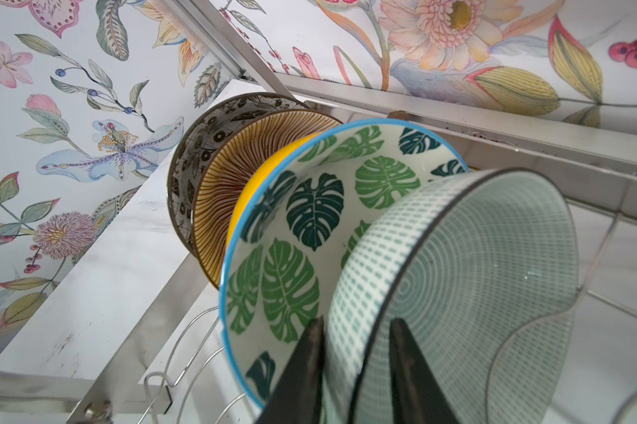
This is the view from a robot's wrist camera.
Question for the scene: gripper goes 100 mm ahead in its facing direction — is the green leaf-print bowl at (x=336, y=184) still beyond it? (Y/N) N.
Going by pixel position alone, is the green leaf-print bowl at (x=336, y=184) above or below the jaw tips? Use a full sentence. In the image, the green leaf-print bowl at (x=336, y=184) is above the jaw tips.
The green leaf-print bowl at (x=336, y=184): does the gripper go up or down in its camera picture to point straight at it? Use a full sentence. From the wrist cam's viewpoint, getting the tool on the green leaf-print bowl at (x=336, y=184) means going up.
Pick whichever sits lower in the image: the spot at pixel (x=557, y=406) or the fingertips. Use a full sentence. The spot at pixel (x=557, y=406) is lower in the image.
